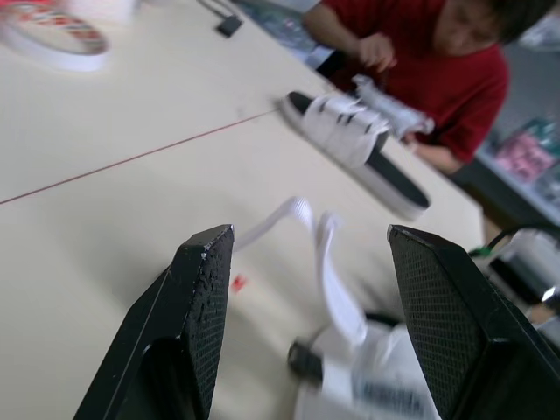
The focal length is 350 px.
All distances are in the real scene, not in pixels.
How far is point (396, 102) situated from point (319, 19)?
1.074 ft

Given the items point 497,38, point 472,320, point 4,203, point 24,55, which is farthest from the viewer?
point 497,38

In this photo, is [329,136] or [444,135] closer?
[329,136]

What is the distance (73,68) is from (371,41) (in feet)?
2.597

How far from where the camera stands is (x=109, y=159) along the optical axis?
0.272 metres

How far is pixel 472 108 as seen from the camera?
95.4cm

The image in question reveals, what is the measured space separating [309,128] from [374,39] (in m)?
0.596

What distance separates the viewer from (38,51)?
31.6 centimetres

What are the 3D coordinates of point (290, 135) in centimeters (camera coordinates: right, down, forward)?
(1.1, -10.4, 47.9)

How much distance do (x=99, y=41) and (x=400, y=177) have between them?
16.49 inches

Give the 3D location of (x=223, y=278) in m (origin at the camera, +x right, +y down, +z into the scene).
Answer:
(-0.015, 0.018, 0.088)

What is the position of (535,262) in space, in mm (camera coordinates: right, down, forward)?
(170, 35, 228)

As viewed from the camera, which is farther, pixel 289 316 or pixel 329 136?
pixel 329 136

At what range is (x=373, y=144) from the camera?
46.2 centimetres

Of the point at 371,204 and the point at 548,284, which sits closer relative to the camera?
the point at 548,284

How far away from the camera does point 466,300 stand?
2.50 inches

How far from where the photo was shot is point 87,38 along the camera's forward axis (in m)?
0.365

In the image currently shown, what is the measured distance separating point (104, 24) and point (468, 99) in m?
0.920

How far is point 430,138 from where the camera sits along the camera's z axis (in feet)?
3.326

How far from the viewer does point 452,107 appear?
37.78 inches

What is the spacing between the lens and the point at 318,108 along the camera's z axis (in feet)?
1.538

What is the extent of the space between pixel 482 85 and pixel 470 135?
5.30 inches

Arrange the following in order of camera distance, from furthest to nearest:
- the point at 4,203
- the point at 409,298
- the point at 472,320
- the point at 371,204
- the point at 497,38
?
the point at 497,38 → the point at 371,204 → the point at 4,203 → the point at 409,298 → the point at 472,320
